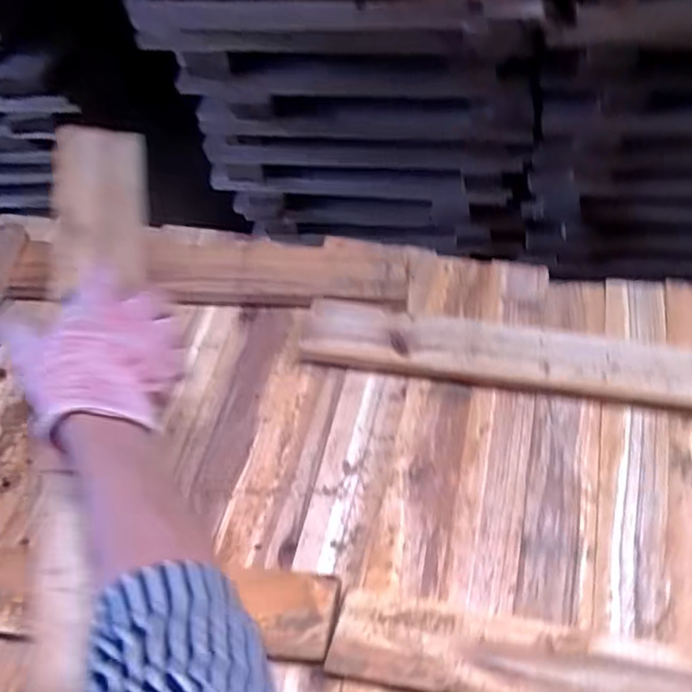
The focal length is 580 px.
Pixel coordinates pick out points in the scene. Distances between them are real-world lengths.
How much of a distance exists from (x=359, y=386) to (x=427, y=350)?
0.242 feet

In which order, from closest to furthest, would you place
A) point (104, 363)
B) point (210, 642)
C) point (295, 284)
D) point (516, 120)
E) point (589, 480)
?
point (210, 642)
point (104, 363)
point (589, 480)
point (295, 284)
point (516, 120)

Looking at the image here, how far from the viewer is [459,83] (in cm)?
84.7

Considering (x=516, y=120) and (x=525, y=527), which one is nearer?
(x=525, y=527)

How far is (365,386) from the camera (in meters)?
0.569

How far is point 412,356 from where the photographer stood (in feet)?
1.827

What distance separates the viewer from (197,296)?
2.135 ft

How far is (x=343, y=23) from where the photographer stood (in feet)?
2.600

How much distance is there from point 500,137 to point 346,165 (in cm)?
24.9

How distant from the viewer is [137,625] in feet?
0.896

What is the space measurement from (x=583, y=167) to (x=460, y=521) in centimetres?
64.8

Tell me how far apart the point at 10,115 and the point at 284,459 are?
1163 millimetres

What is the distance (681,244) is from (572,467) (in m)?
0.646

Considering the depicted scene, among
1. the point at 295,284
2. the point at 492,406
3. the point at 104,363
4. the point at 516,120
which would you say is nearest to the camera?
the point at 104,363

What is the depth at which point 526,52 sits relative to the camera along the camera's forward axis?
76.3 centimetres

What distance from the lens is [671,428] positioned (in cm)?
48.1

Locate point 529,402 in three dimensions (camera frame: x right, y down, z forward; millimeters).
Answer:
(174, 54, 523)

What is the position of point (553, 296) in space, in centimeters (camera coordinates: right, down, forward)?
(21.4, -4.9, 58.1)

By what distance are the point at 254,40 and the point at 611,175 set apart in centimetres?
52.7

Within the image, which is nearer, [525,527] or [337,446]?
[525,527]

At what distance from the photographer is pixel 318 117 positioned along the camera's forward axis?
0.954 metres

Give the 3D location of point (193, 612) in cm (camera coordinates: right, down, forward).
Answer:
(-6.9, 12.7, 27.8)
